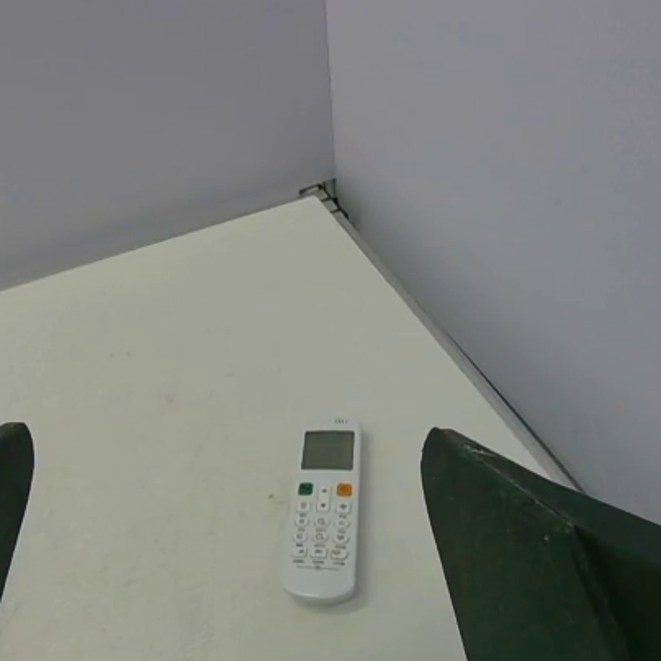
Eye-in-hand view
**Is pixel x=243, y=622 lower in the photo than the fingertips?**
Yes.

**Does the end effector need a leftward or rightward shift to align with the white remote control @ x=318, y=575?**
Right.

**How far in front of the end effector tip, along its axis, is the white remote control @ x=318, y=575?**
76 mm.

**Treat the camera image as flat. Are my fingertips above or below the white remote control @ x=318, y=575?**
Above.

